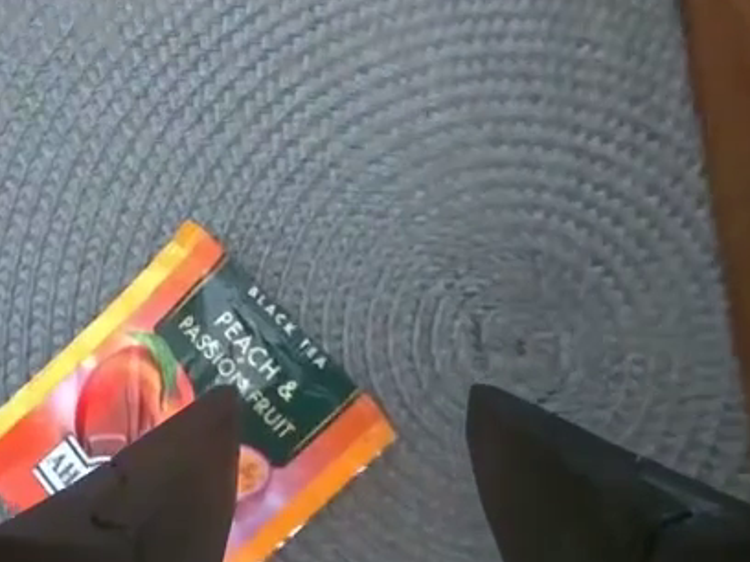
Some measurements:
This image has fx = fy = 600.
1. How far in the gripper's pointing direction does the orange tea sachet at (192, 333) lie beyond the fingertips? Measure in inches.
Roughly 1.1 in
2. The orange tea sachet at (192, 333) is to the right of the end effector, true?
No
